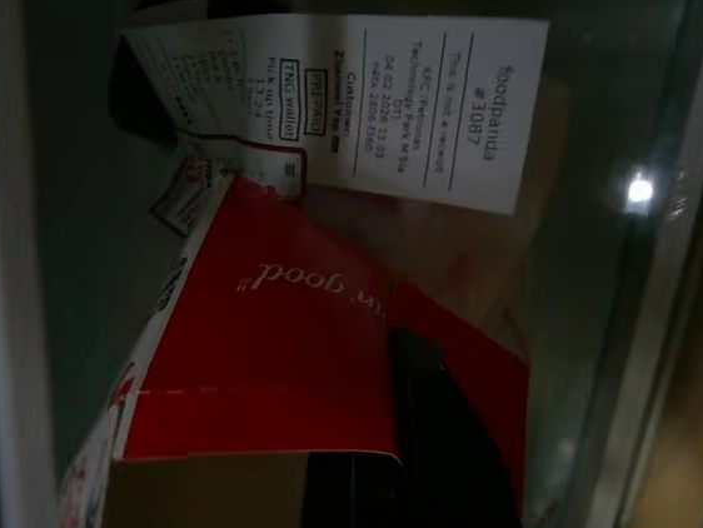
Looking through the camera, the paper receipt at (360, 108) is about 13.0 cm away.
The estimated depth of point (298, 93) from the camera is 13.2 cm.
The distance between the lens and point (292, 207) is 13.0 cm.
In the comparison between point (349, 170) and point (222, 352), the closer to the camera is point (222, 352).
